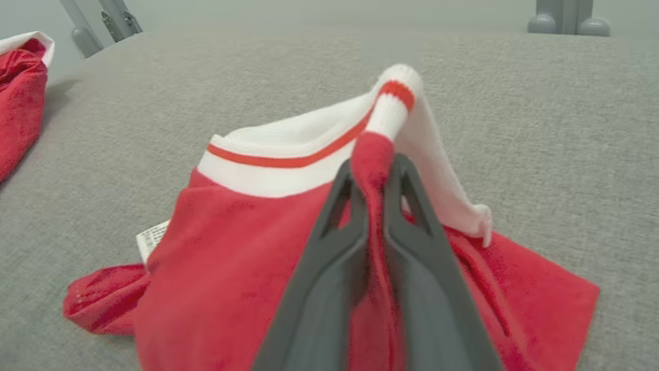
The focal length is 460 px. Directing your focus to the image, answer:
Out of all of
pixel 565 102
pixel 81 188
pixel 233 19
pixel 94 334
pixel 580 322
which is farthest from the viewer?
pixel 233 19

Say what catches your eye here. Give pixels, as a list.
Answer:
- red fabric (375, 209)

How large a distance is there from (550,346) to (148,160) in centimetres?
28.9

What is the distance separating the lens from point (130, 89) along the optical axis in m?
0.46

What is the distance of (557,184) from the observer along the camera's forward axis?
0.762 ft

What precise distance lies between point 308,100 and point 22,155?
0.840ft

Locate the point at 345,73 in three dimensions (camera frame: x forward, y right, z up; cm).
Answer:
(37.1, 1.4, 9.2)

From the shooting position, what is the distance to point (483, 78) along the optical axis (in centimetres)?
31.9

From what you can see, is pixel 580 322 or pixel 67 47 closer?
pixel 580 322

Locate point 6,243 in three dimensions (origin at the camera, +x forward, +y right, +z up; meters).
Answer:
(0.331, -0.220, -0.039)

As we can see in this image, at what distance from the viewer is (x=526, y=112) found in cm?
27.9

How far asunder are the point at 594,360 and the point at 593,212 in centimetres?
7.2

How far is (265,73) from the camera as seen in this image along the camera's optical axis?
0.40 metres

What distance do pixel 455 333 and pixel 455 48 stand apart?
347 mm

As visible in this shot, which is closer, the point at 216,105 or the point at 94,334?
the point at 94,334

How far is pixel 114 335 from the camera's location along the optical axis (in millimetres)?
249

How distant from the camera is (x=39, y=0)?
99.6 cm

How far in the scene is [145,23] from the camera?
3.782ft
